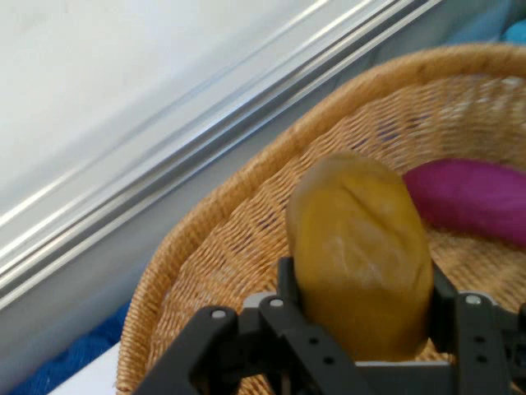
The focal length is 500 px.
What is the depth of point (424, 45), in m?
0.62
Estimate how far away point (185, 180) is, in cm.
48.3
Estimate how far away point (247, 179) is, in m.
0.32
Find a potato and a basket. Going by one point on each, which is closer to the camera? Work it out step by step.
Potato: at (362, 255), depth: about 14.7 cm
Basket: at (214, 247), depth: about 33.7 cm
Depths: 14.7 < 33.7
Closer to the camera: potato
